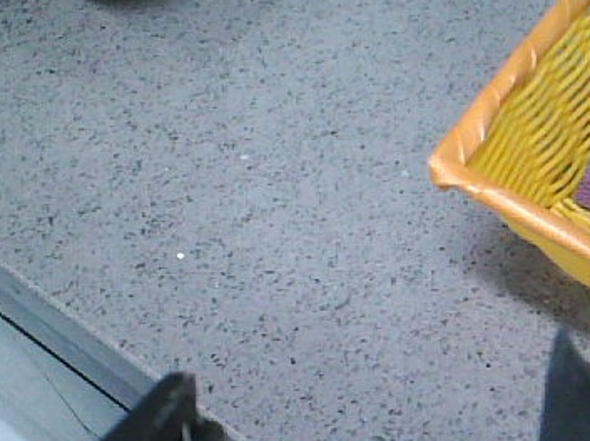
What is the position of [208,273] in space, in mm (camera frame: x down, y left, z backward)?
(24, 39, -374)

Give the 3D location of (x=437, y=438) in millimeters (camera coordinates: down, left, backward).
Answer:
(85, -55, -320)

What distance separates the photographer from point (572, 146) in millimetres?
360

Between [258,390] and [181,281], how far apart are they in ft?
0.210

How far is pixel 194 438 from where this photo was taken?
0.104 meters

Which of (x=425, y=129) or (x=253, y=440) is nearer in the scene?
(x=253, y=440)

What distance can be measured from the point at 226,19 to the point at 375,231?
0.170 metres

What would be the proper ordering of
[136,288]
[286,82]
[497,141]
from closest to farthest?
[497,141], [136,288], [286,82]

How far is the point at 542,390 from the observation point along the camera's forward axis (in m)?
0.327

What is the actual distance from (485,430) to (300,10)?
0.264m

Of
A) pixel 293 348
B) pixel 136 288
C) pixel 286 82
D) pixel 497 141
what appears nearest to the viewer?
pixel 497 141

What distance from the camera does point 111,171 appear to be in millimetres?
413

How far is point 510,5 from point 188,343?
0.267 m

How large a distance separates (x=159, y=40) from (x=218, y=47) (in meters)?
0.034

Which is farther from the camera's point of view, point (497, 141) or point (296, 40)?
point (296, 40)

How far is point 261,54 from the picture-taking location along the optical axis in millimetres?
454

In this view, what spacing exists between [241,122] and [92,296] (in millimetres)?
117

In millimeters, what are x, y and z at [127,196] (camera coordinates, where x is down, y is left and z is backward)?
(-12, 80, -403)

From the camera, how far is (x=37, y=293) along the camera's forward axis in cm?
37.6

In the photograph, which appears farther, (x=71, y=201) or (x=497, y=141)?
(x=71, y=201)

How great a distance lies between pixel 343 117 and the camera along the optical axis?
0.422 m

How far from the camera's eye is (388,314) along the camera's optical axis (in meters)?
0.353

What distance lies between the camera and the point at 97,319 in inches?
14.36
